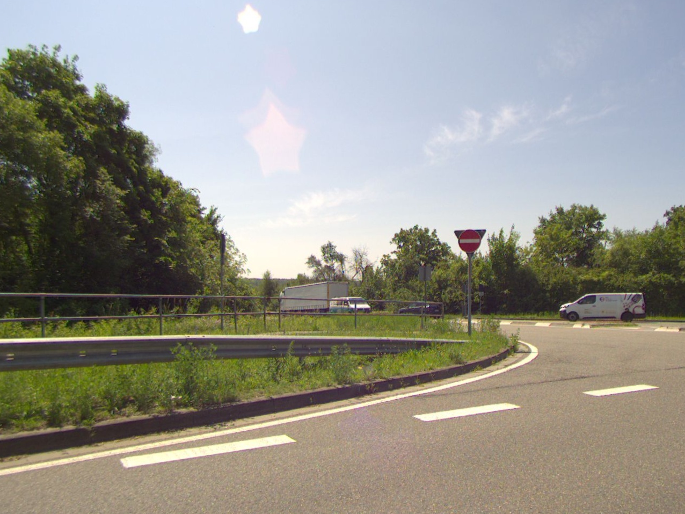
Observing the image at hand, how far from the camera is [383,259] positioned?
6126 cm

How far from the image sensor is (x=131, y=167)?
26.2m

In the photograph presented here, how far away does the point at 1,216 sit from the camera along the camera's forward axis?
1901cm

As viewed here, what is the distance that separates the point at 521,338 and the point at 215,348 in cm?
1107

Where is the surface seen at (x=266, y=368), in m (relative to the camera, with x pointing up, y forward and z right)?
(-1.46, 7.17, -1.05)

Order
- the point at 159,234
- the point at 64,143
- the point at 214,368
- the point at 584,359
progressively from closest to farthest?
the point at 214,368 → the point at 584,359 → the point at 64,143 → the point at 159,234

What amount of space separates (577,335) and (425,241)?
46512mm

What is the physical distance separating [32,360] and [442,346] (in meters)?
7.23

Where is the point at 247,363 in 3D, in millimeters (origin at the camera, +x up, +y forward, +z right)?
(-1483, 7564, -1365)

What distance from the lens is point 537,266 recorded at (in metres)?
45.5

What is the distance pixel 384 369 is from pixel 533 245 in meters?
44.4

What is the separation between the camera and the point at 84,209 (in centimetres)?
2165

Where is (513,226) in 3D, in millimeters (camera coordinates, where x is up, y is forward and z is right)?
(2421, 44999, 14499)

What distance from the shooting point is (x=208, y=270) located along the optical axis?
29.5 meters

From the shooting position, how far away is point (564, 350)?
11845mm

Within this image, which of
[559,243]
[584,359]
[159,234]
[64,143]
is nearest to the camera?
[584,359]

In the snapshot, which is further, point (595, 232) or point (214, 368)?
point (595, 232)

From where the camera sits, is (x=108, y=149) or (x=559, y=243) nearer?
(x=108, y=149)

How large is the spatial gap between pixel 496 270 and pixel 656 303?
40.3 ft

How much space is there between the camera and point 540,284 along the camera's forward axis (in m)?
44.5

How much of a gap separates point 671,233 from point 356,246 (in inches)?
1414

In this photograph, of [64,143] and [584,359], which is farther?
[64,143]

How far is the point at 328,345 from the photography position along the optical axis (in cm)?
846
